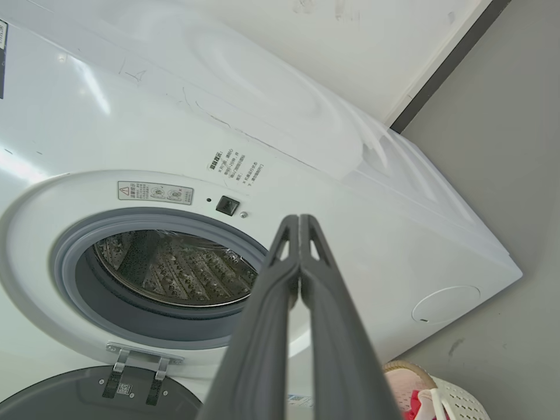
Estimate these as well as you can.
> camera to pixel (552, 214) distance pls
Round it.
44 centimetres
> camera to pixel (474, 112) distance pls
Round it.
67 centimetres
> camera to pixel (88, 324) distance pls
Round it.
51 centimetres
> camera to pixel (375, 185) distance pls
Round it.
36 centimetres
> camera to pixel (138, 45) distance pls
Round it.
30 centimetres
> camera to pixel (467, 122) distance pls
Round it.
68 centimetres
